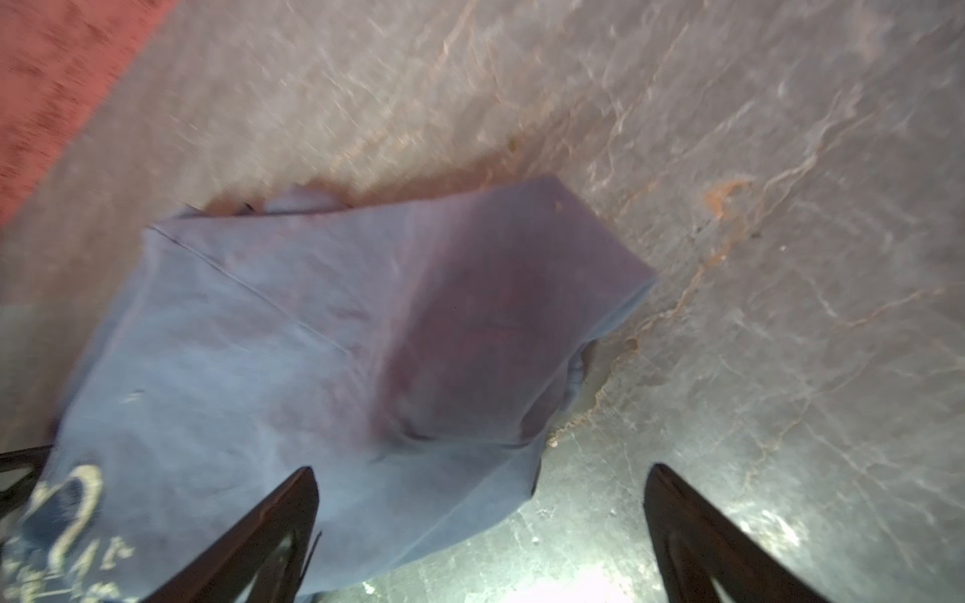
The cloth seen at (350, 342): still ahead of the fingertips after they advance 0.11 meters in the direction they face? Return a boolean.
false
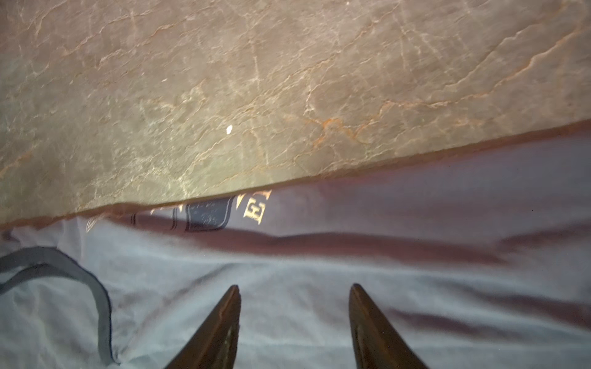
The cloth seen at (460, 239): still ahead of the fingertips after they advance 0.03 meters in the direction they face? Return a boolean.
true
